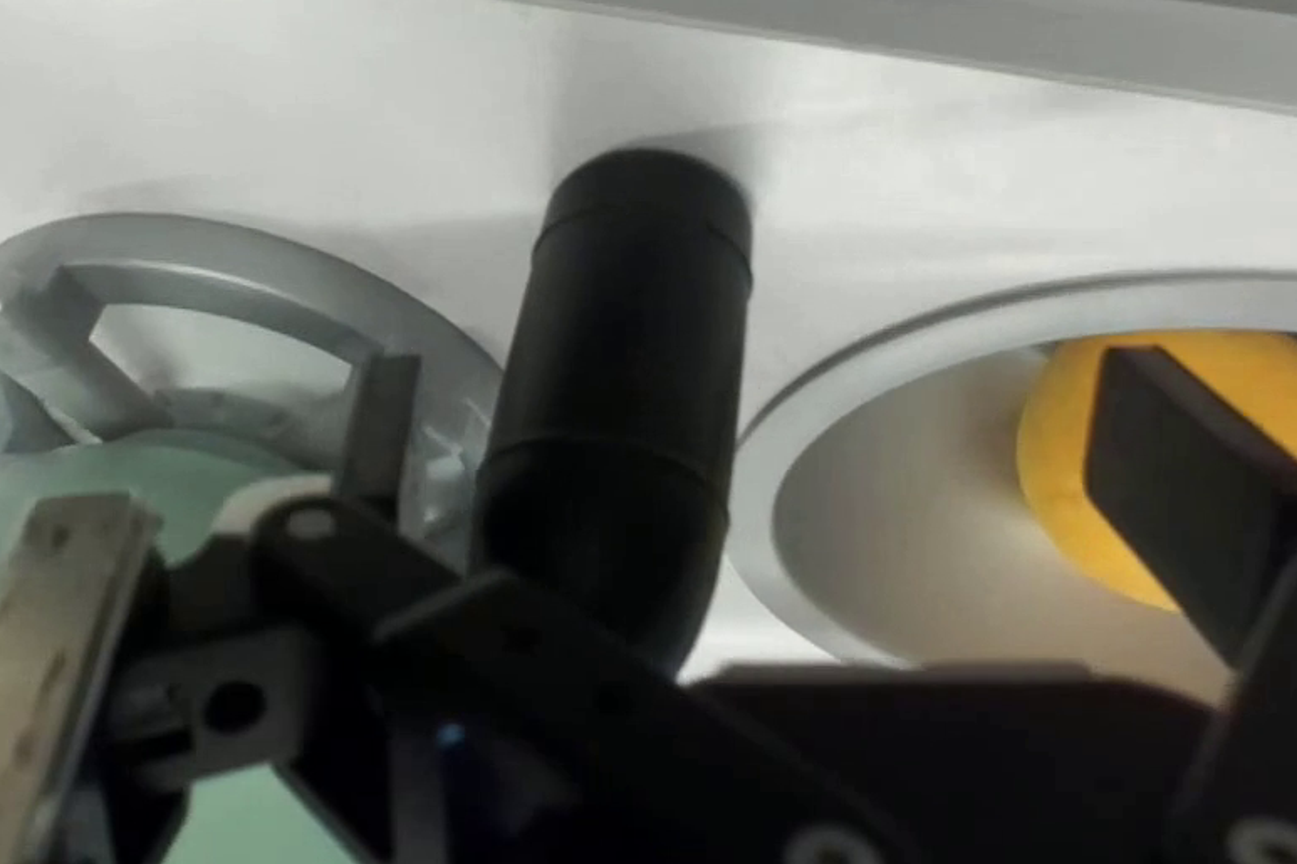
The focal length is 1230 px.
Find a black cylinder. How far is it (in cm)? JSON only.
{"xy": [616, 413], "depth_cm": 15.9}
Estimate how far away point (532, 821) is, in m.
0.09
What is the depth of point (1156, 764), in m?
0.09
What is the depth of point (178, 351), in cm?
23.8
